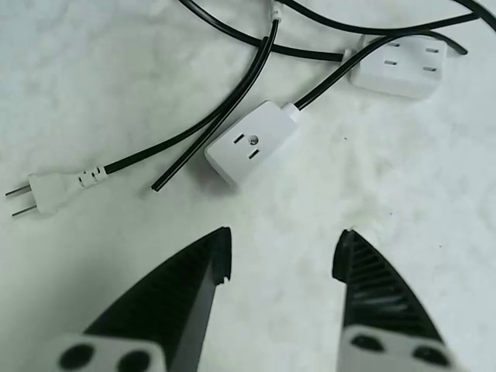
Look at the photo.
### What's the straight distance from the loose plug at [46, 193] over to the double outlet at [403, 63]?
21.0 cm

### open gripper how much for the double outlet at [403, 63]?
4.2 cm

